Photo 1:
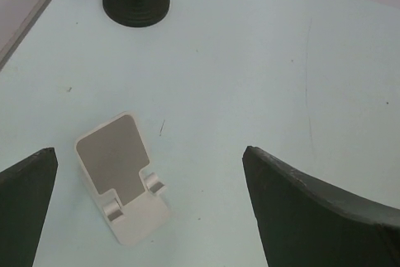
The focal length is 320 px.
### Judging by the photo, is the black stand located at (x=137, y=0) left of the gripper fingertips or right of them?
left

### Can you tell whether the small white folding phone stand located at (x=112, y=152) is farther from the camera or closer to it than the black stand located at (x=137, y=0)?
closer

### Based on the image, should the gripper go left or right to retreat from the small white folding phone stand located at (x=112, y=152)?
right

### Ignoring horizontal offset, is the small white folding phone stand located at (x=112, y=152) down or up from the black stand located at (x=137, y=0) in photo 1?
down

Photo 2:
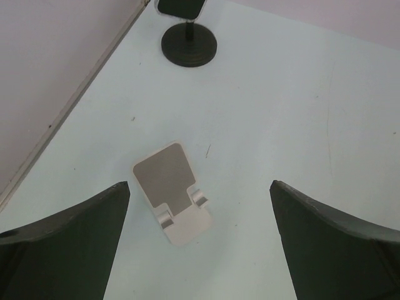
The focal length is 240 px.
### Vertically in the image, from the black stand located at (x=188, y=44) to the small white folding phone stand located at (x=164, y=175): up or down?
down

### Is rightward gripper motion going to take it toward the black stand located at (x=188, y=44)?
no

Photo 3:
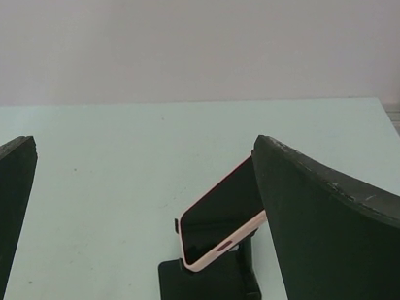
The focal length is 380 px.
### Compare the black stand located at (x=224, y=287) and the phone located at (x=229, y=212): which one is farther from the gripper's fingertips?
black stand

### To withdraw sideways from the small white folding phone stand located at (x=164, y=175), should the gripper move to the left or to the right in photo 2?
right

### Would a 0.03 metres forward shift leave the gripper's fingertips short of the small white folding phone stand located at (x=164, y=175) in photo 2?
yes

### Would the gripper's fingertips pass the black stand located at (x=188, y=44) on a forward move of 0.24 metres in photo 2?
no

